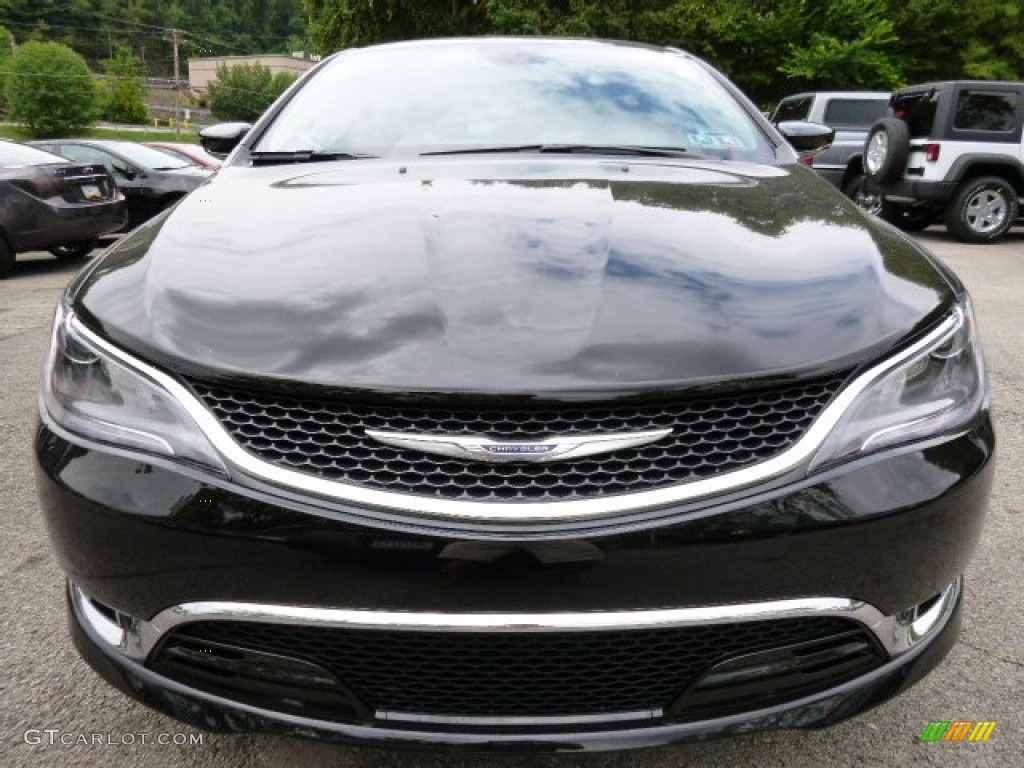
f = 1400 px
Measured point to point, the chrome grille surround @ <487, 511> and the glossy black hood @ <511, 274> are 0.58 metres apart.
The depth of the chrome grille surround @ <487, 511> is 2.56 metres.
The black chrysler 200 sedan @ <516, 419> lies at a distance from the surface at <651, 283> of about 0.49 metres.
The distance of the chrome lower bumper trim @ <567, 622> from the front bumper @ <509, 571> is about 0.15 metres.
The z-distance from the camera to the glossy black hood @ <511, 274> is 2.91 metres.
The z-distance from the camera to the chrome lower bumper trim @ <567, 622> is 2.60 metres.
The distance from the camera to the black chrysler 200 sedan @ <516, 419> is 2.60 metres.
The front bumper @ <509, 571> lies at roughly 2.56 metres from the camera.
